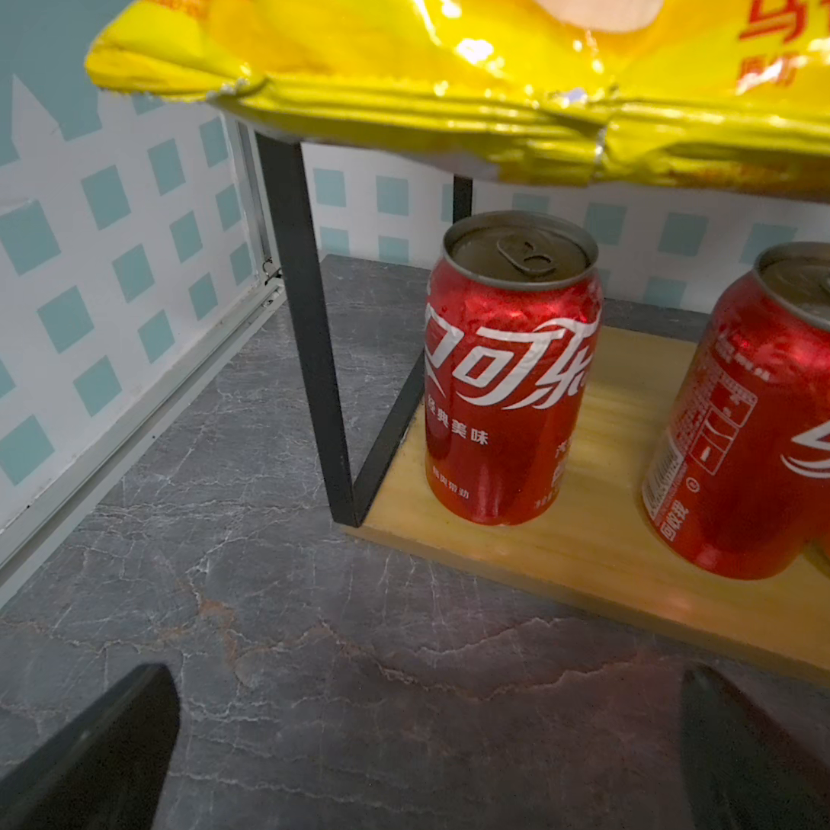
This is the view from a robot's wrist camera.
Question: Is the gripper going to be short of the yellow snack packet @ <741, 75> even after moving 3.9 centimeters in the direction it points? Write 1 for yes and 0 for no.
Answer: 0

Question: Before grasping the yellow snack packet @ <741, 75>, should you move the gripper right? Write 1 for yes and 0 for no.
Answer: 1

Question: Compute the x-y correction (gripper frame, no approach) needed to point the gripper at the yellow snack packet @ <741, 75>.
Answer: right 4.9 centimeters, then up 9.5 centimeters

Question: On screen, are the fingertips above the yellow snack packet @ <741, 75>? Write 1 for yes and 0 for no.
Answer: 0

